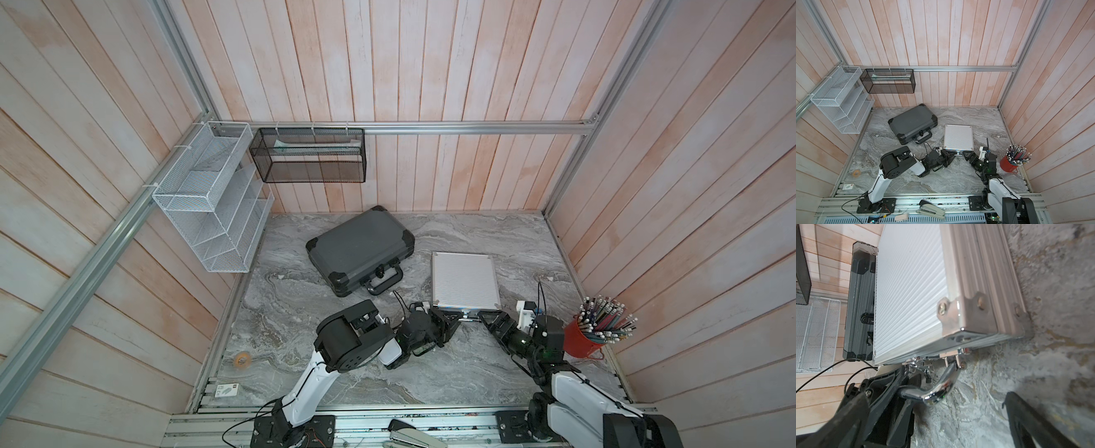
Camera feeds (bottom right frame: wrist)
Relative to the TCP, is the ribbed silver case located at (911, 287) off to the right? No.
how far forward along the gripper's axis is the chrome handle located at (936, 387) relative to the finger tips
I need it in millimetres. 17 millimetres.
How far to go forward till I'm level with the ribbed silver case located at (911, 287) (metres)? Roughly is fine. 0.06 metres.
